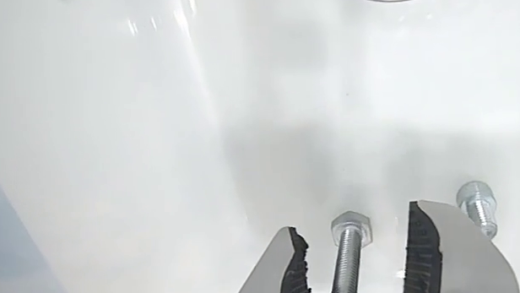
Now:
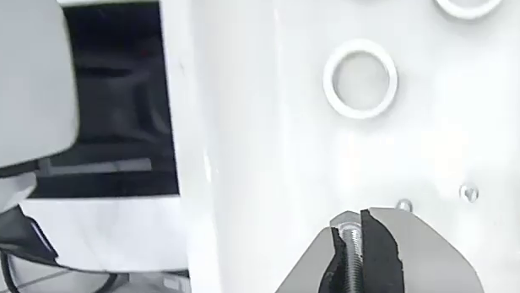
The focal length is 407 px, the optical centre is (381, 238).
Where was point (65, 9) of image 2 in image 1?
out of view
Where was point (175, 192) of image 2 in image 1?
hidden
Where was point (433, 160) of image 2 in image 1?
out of view
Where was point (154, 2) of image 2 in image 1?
out of view
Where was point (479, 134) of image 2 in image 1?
out of view
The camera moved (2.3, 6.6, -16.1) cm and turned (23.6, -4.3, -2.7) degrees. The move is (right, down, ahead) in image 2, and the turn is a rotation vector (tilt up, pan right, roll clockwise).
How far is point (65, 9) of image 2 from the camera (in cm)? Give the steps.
Same point in image 1: out of view, so can't triangulate
Estimated depth ≈ 60.5 cm
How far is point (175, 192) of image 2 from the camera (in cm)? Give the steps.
Same point in image 1: hidden, so can't triangulate
Estimated depth ≈ 67.3 cm
